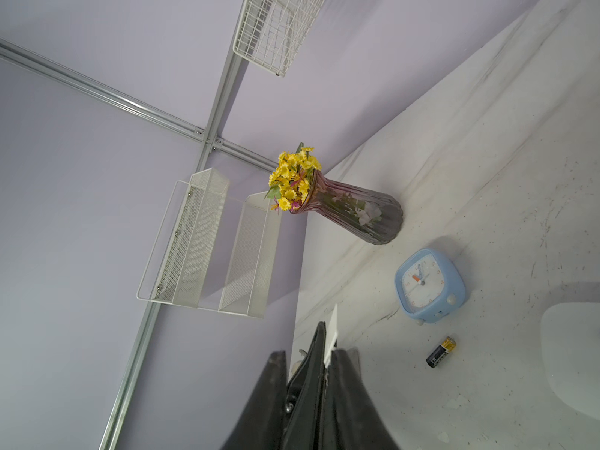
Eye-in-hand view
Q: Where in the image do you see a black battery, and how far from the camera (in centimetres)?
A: [442, 351], 35.8 centimetres
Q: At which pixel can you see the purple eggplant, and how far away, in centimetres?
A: Can't see any purple eggplant.
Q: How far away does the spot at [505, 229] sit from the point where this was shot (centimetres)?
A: Approx. 33.7 centimetres.
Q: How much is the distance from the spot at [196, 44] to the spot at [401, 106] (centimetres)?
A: Approx. 49.5 centimetres.
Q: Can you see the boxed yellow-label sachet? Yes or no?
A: No.
